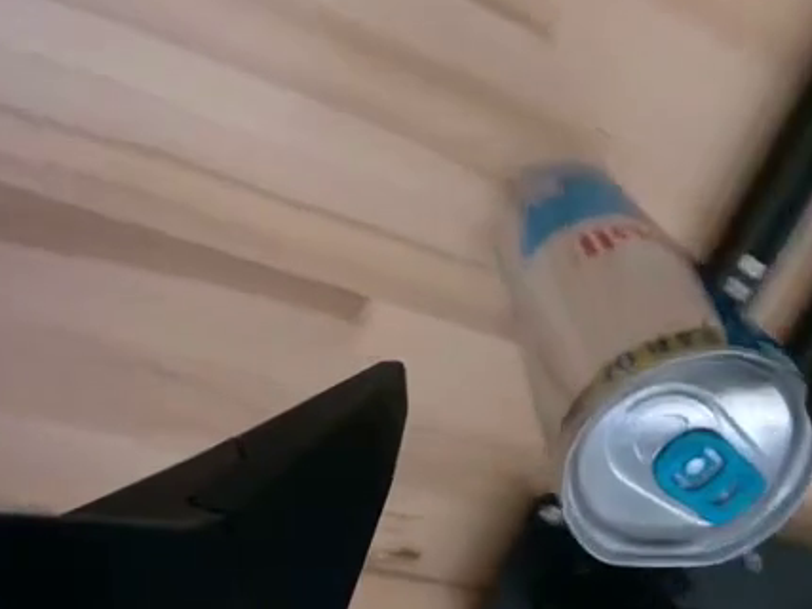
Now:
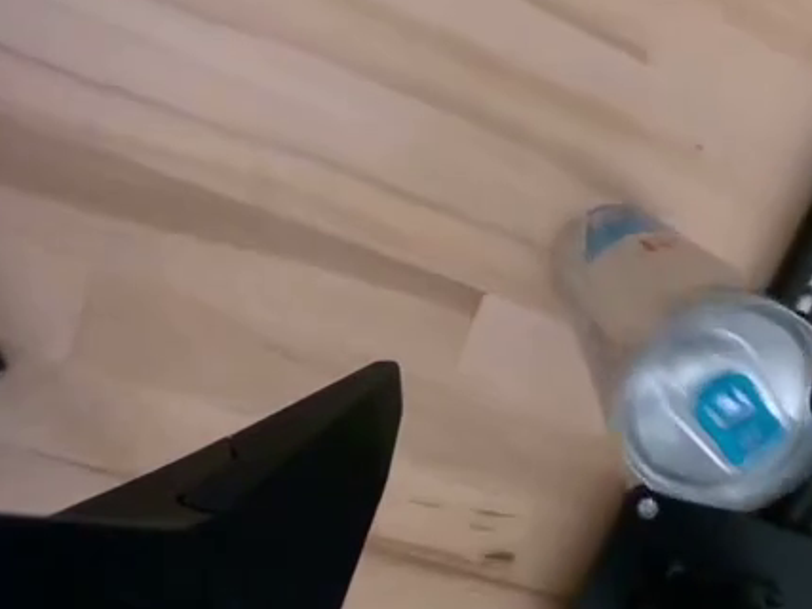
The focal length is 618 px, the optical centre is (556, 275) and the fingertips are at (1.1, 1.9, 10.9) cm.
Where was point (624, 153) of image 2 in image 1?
[523, 142]
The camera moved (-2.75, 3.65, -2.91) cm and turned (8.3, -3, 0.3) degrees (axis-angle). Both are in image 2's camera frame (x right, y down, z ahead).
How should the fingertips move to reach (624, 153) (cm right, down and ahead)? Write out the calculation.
Same point in image 1: (523, 142)
Lens distortion: small
Corrected for the turn = (523, 142) rotated by (-8.3, 3, -0.3) degrees = (555, 234)
Shift in y = 234 - 153 = 81 px
Pixels from centre = 234 - 275 = -41 px
Depth = (focal length * move down - pixels from centre * move ahead) / shift = (618 * 3.65 - (-41) * (-2.91)) / 81 = (2255.7 - 119.31) / 81 = 2136.39 / 81 = 26.4 cm
Right of the camera = (x - centre x) * depth / focal length = (624 - 556) * 26.4 / 618 = 2.9 cm
Down from the camera = (y - centre y) * depth / focal length = (153 - 275) * 26.4 / 618 = -5.2 cm
From the fingertips = (right, down, depth) - fingertips = (2.9, -5.2, 26.4) - (1.1, 1.9, 10.9) = (1.8, -7.1, 15.5) cm
If I closed now, would that point be between the fingertips? no
